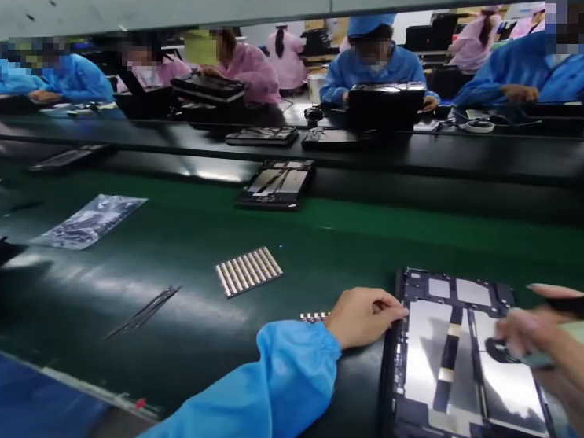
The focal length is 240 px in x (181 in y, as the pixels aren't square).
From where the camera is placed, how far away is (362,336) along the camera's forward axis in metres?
0.271

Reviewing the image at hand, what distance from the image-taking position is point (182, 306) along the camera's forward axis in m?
0.426

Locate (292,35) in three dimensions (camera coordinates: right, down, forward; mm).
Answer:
(14, -2983, 2803)

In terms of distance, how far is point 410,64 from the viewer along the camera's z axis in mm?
922

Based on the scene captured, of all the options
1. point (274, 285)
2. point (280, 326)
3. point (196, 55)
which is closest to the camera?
point (280, 326)

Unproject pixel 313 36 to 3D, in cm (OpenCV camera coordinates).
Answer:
(29.2, -309.4, 289.1)

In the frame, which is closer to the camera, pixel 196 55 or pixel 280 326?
pixel 280 326

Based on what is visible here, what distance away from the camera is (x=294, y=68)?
10.417ft

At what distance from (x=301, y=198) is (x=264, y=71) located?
96.3cm

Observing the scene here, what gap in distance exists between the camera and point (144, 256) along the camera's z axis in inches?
20.34

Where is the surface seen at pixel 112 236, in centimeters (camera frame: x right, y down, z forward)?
(-37.6, 4.5, 57.9)

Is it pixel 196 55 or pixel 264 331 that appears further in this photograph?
pixel 196 55

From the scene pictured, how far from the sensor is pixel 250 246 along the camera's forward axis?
49.5 cm

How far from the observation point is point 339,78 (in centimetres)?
105.3

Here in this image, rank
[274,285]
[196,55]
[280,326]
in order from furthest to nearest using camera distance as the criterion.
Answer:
[196,55], [274,285], [280,326]

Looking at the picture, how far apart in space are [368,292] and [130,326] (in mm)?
368

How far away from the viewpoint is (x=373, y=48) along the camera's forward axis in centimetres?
80.0

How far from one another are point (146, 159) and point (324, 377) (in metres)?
0.980

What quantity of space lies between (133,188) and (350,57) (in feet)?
3.630

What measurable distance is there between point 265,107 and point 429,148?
824 millimetres

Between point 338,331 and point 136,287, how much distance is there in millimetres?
371

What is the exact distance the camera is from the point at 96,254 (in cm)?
54.2

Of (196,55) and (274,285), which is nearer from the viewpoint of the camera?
(274,285)
